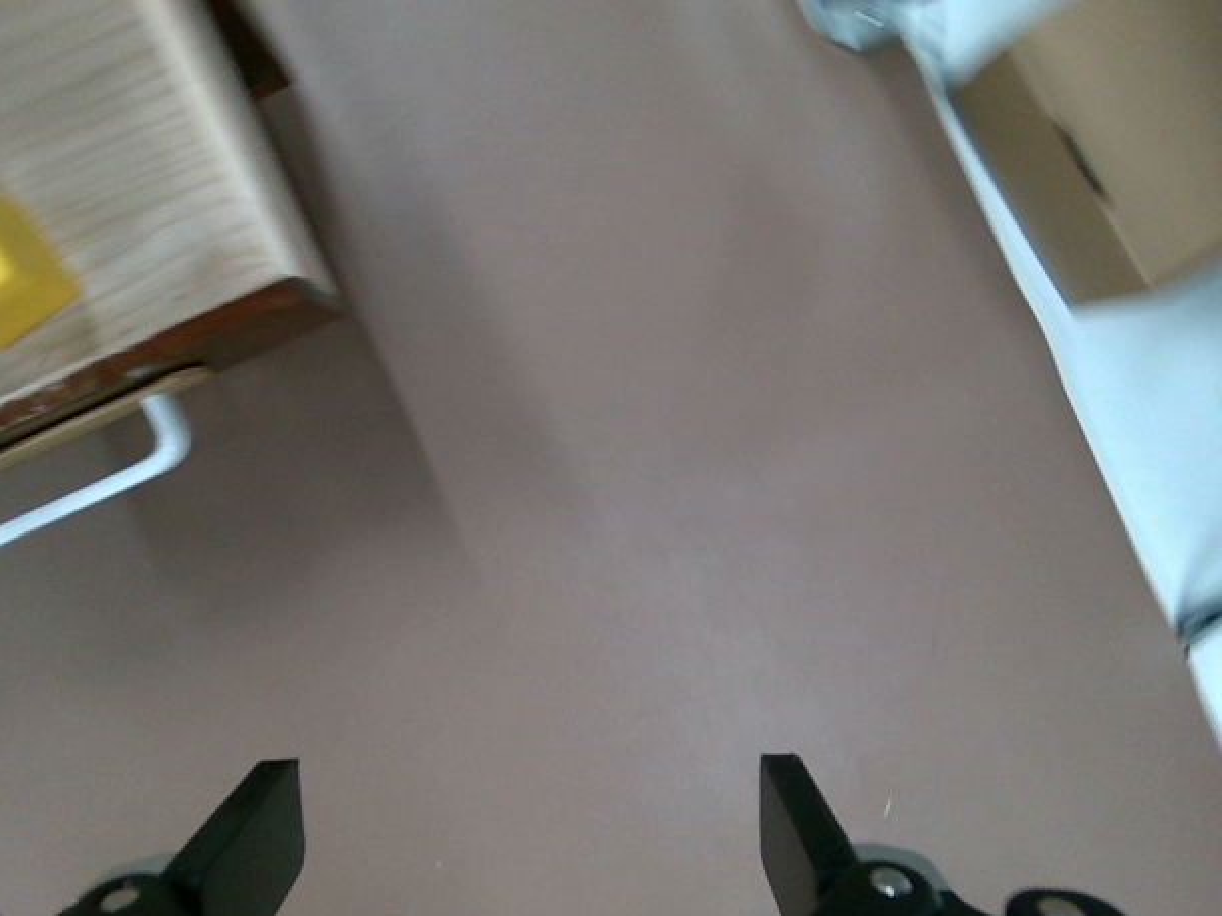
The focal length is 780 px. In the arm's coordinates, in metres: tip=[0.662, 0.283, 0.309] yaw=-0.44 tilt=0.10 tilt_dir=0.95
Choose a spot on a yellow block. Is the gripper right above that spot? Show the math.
Yellow block: pixel (3, 282)
Going straight down, the gripper lands at: (551, 574)
Error right in the image ≈ -0.216 m
Error up in the image ≈ 0.142 m
Image right, in the arm's axes = (cos(yaw), sin(yaw)) = (cos(-0.44), sin(-0.44)) = (0.905, -0.426)
Image up, in the arm's axes = (-sin(yaw), cos(yaw)) = (0.426, 0.905)
Move = error right * image right + error up * image up = -0.216 * (0.905, -0.426) + 0.142 * (0.426, 0.905) = (-0.135, 0.221) m
Target = tip + move = (0.662, 0.283) + (-0.135, 0.221) = (0.527, 0.504) m
Length of the move = sqrt((-0.135)^2 + 0.221^2) = 0.259 m
Lined up (within 0.02 m)? 0.259 >= 0.02, so no
